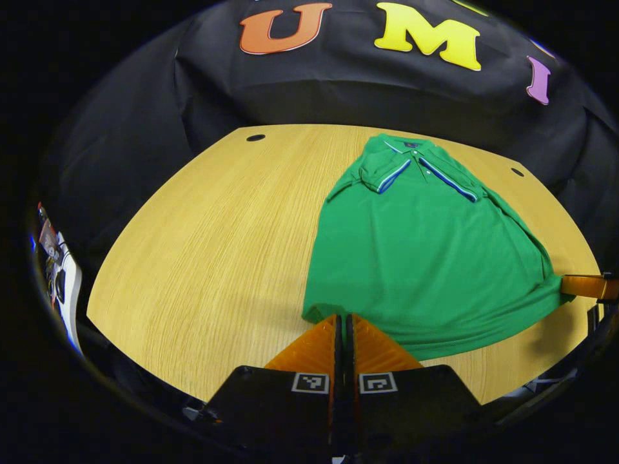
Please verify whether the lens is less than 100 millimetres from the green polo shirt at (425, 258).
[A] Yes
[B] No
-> [B]
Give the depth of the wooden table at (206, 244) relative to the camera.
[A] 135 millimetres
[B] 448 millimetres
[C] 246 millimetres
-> [C]
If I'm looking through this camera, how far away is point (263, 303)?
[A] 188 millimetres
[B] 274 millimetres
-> [A]
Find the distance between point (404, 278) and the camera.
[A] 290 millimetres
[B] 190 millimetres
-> [B]
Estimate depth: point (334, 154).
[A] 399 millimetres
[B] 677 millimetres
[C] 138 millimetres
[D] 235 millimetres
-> [A]
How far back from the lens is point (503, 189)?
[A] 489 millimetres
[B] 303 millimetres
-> [B]
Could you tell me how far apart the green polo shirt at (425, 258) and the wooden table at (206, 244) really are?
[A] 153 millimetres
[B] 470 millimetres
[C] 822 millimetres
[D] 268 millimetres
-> [D]
